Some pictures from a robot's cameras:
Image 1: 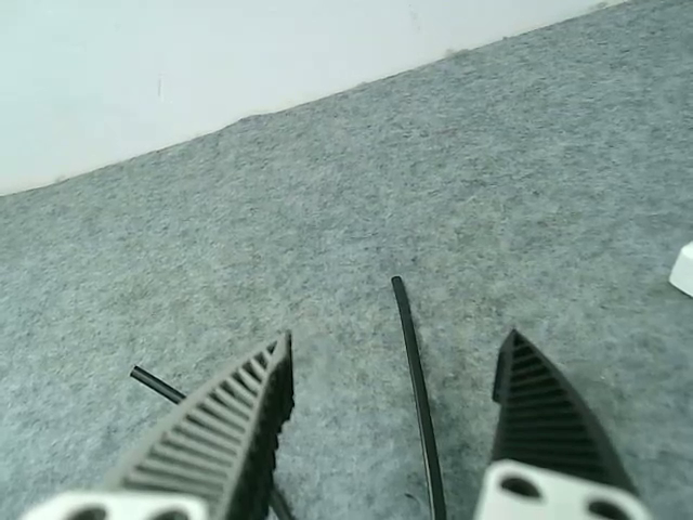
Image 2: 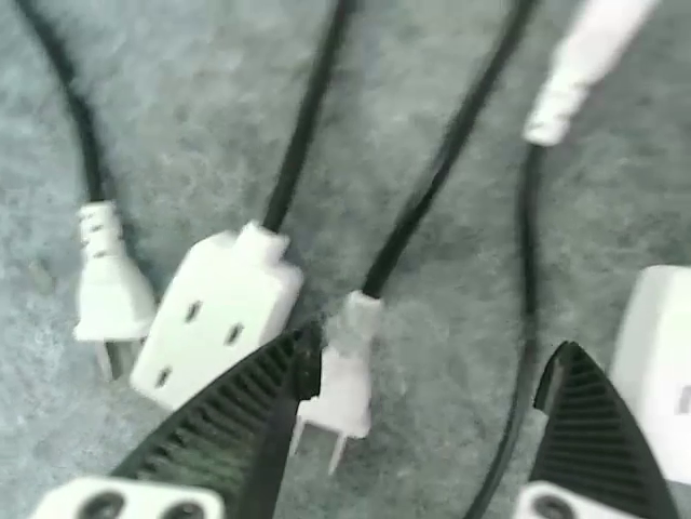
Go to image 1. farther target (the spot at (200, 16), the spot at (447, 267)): The spot at (200, 16).
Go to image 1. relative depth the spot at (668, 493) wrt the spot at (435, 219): -125 mm.
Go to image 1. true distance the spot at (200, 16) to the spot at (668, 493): 417 mm.
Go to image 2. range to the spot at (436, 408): 141 mm.
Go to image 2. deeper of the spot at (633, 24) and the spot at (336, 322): The spot at (336, 322).
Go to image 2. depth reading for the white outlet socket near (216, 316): 134 mm.
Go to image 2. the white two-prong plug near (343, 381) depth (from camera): 142 mm.
